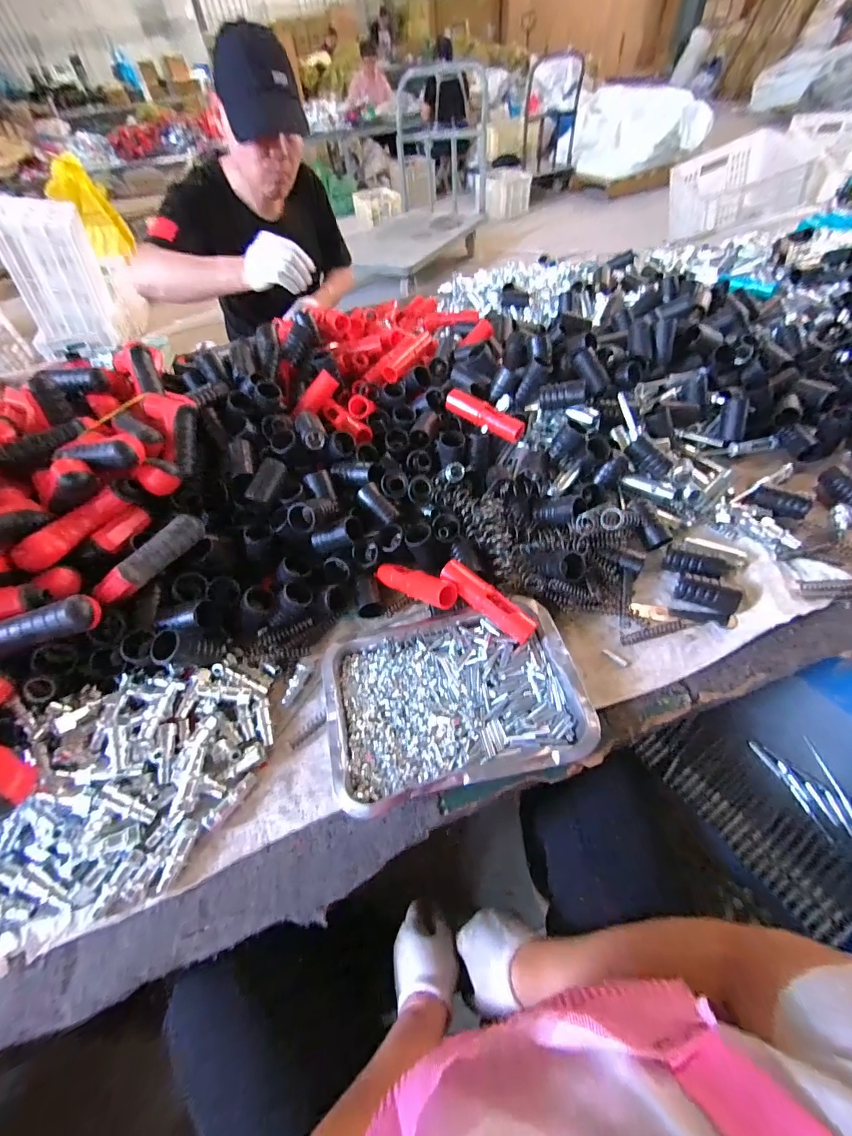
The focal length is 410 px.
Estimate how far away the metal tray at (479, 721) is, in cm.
43.5
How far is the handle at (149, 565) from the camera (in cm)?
46.9
